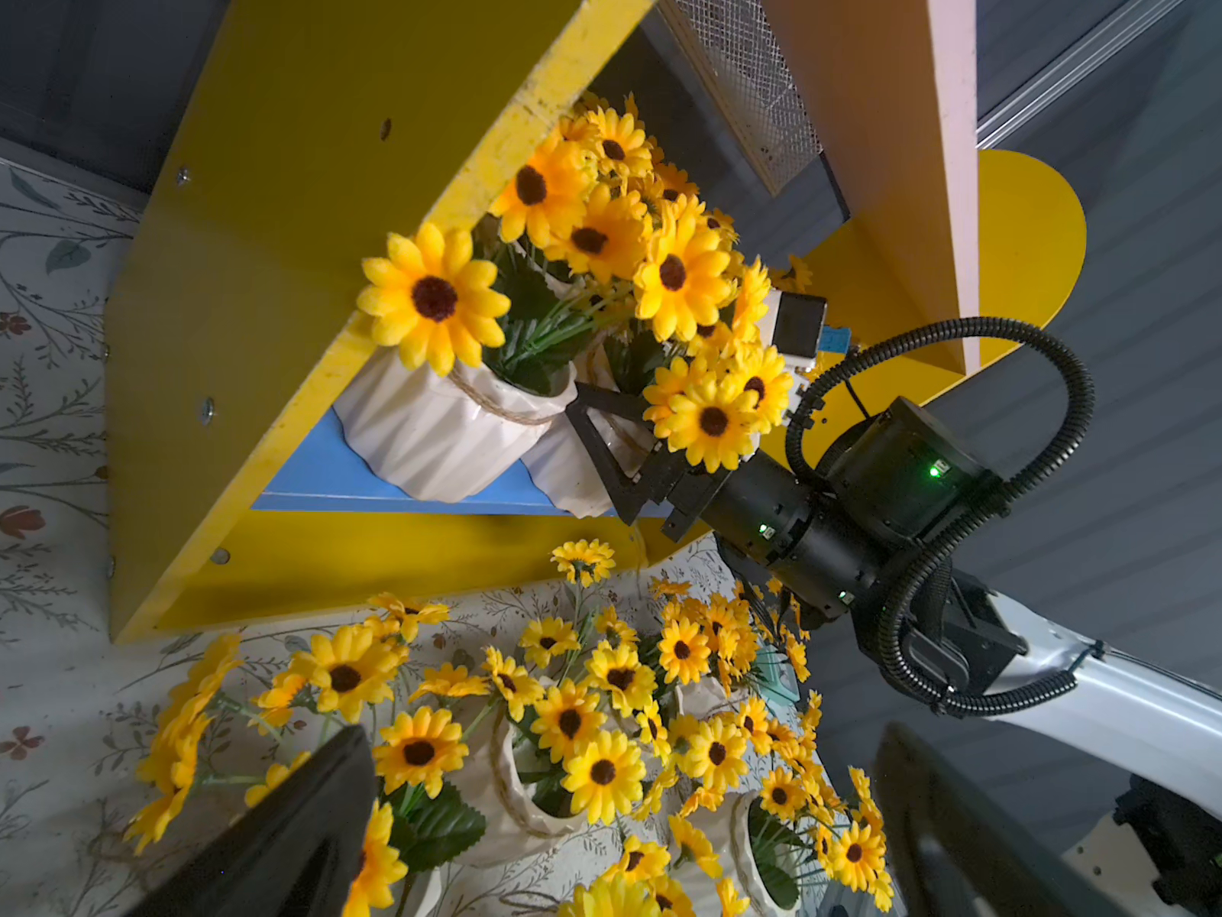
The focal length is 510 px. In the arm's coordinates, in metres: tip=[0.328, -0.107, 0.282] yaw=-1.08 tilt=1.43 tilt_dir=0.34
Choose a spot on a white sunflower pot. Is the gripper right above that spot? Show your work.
White sunflower pot: pixel (436, 434)
Spot straight below the gripper: below the picture
Gap right in the picture ≈ -0.033 m
Gap up in the picture ≈ 0.135 m
Picture right, in the arm's axes = (cos(yaw), sin(yaw)) = (cos(-1.08), sin(-1.08)) = (0.471, -0.882)
Picture up, in the arm's axes = (-sin(yaw), cos(yaw)) = (0.882, 0.471)
Move = gap right × picture right + gap up × picture up = -0.033 × (0.471, -0.882) + 0.135 × (0.882, 0.471) = (0.104, 0.093) m
New position = tip + move = (0.328, -0.107) + (0.104, 0.093) = (0.432, -0.014) m
Distance to move = √(0.104² + 0.093²) = 0.140 m
Lined up (within 0.02 m)? 0.140 ≥ 0.02, so no
